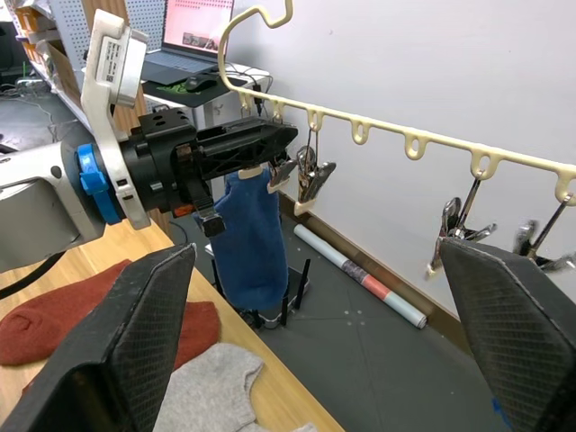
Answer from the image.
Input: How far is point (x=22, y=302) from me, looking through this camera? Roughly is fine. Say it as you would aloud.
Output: fifteen inches
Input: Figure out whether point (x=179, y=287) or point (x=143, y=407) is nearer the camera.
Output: point (x=143, y=407)
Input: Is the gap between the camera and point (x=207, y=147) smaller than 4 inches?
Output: no
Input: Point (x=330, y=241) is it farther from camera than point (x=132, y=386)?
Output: yes
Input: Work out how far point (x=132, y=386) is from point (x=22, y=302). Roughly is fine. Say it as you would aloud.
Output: sixteen inches
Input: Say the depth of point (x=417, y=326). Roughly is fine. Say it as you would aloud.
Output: forty-six inches
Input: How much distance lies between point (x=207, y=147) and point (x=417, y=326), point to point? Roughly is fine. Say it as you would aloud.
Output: forty-six inches
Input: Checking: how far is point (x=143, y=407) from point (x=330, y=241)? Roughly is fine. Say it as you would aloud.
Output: fifty-four inches
